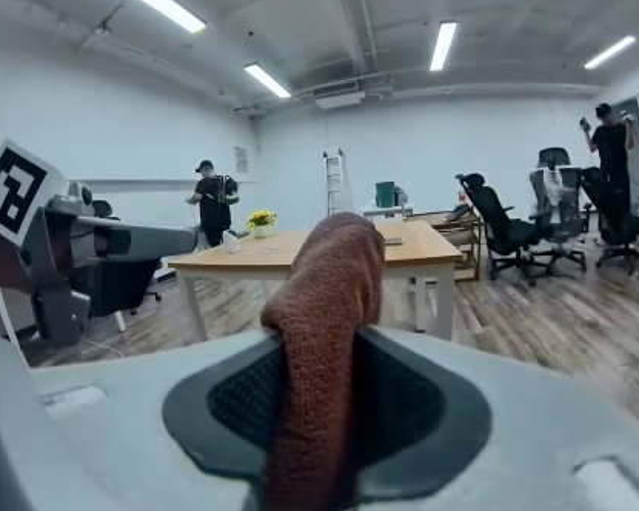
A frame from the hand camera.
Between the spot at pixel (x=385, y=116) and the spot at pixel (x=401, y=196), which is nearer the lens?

The spot at pixel (x=401, y=196)

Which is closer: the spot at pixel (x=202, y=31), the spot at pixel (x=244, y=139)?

The spot at pixel (x=202, y=31)

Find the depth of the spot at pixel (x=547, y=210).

~1.50 meters

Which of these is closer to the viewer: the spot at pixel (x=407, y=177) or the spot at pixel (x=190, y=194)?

The spot at pixel (x=190, y=194)

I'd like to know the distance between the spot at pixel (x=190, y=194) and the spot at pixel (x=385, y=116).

~4.00 meters

